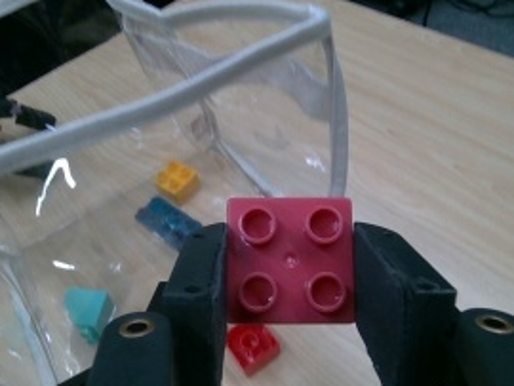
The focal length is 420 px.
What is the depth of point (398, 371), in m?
0.08
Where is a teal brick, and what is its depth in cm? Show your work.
Position in the image: (88, 303)
Edges: (89, 289), (89, 341)
Span in pixels = 341 - 289 = 52 px
Real span ≈ 3.8 cm
Distance from the camera = focal length * real span / span in pixels = 420 * 3.8 / 52 = 30.7 cm
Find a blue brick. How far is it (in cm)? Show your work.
Position in the image: (160, 217)
Edges: (158, 233), (177, 208)
Span in pixels = sqrt((177 - 158)^2 + (233 - 208)^2) = 31 px
Real span ≈ 3.0 cm
Distance from the camera = focal length * real span / span in pixels = 420 * 3.0 / 31 = 40.6 cm
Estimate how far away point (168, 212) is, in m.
0.38
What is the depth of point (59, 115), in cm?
51.3
